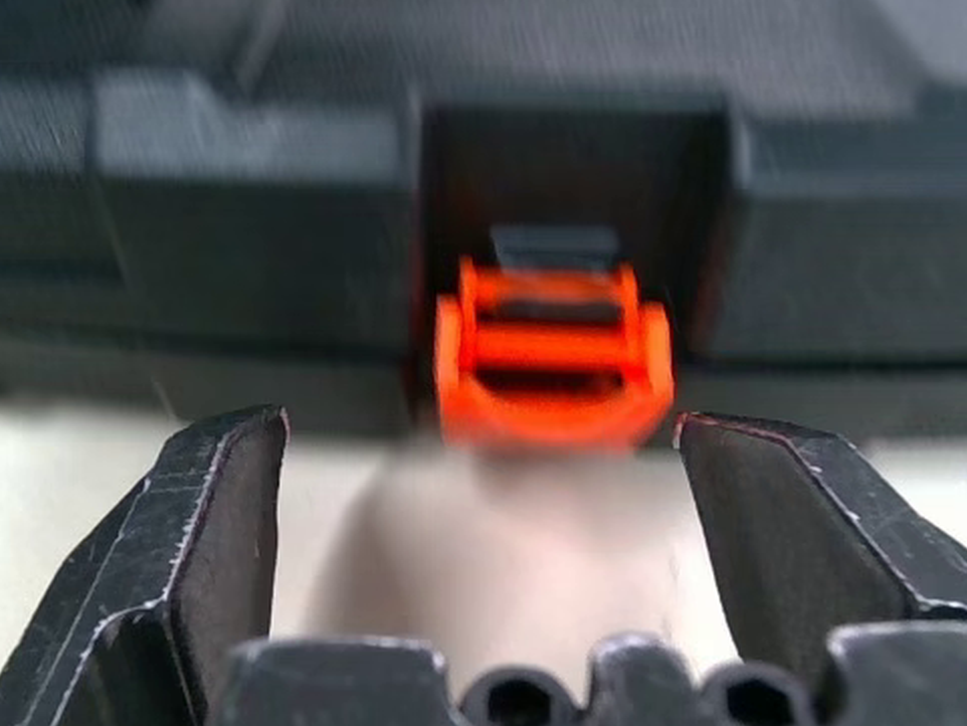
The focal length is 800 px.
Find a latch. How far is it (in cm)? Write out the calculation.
Location: (553, 358)
Edges: (435, 350), (672, 359)
Size in pixels = √((672 - 435)² + (359 - 350)²) = 237 px
Actual size ≈ 2.8 cm
Depth = focal length × actual size / size in pixels = 800 × 2.8 / 237 = 9.5 cm
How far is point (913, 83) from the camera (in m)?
0.086
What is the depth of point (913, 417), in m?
0.111
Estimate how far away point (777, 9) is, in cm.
10.1
